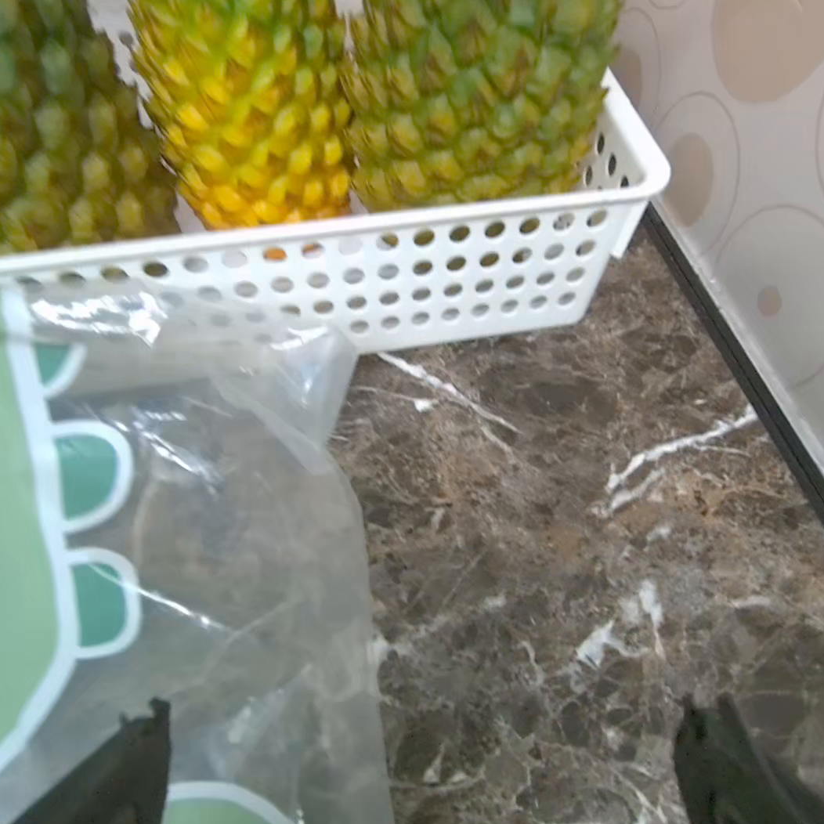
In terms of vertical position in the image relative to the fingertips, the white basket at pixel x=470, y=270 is further up.
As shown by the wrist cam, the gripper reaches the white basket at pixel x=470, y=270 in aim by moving up.
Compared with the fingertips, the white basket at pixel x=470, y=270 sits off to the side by 18 mm right.
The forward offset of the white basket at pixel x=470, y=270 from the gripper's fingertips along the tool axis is 170 mm.
